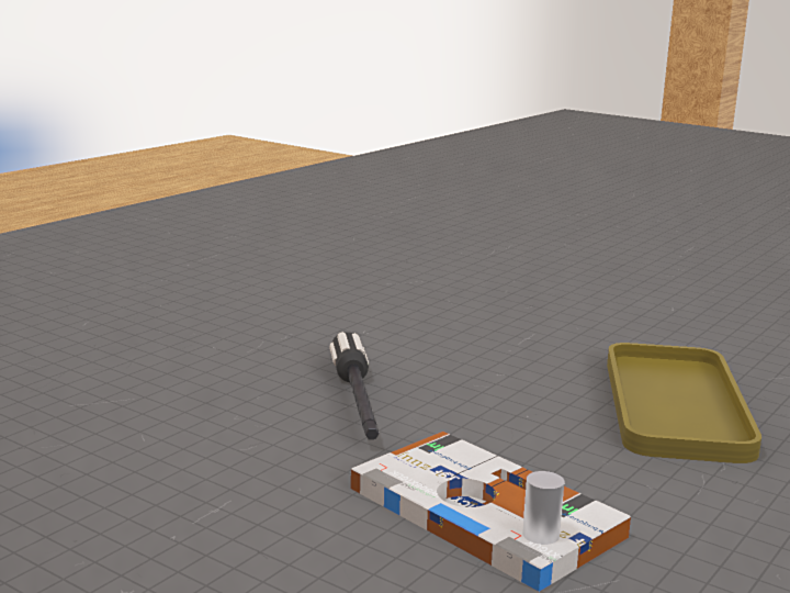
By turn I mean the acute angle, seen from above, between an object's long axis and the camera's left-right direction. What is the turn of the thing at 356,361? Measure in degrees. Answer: 81
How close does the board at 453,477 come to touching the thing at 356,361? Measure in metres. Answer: 0.019
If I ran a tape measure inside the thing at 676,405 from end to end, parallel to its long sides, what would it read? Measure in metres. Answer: 0.129
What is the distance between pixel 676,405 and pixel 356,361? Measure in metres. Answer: 0.178
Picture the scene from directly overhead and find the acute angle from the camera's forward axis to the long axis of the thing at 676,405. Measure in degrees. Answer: 6
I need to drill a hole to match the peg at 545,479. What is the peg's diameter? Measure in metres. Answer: 0.015
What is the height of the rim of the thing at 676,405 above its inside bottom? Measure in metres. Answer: 0.008
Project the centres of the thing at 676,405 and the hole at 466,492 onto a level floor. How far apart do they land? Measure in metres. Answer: 0.177
